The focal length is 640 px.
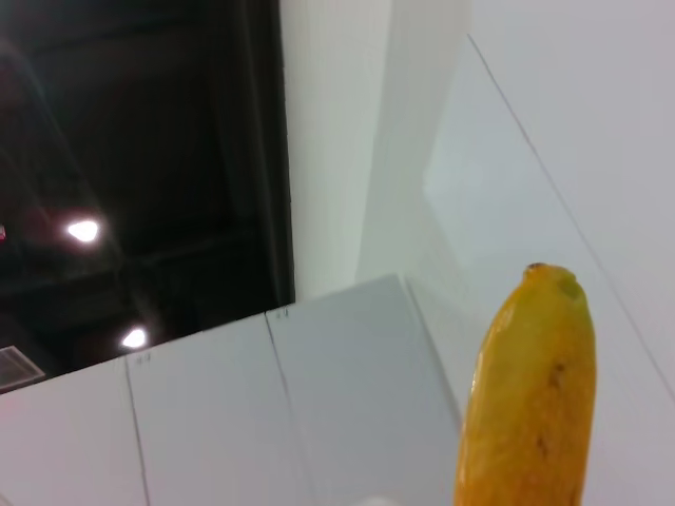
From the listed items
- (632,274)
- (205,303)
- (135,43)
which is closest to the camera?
(632,274)

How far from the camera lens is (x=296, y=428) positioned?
145.8cm

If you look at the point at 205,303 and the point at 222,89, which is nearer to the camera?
the point at 222,89

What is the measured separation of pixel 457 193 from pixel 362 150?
0.593m

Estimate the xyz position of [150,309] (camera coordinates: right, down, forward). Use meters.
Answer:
(-1.501, 0.422, 4.961)

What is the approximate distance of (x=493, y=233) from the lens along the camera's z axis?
1.010 m

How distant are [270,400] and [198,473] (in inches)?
8.66

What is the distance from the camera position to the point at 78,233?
4.554 metres

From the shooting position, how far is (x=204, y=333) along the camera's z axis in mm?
1587

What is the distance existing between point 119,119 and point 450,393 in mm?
3047

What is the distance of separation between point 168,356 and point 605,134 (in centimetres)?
118.3

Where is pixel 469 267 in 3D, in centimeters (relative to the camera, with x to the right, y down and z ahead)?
(22.3, 2.2, 113.3)

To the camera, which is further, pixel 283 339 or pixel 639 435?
pixel 283 339

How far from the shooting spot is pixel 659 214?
25.37 inches

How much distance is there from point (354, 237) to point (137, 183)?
8.968 feet

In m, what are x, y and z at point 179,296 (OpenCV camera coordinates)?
(-1.269, 0.323, 4.935)

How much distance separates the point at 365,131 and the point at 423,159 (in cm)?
39.2

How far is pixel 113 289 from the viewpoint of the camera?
5.010 m

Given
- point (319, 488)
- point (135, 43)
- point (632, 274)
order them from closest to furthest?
point (632, 274) < point (319, 488) < point (135, 43)

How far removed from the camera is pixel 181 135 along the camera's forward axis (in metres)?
3.972

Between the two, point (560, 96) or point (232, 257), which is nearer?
point (560, 96)

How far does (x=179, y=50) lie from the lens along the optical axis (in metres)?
3.514

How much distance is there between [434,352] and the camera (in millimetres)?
1515
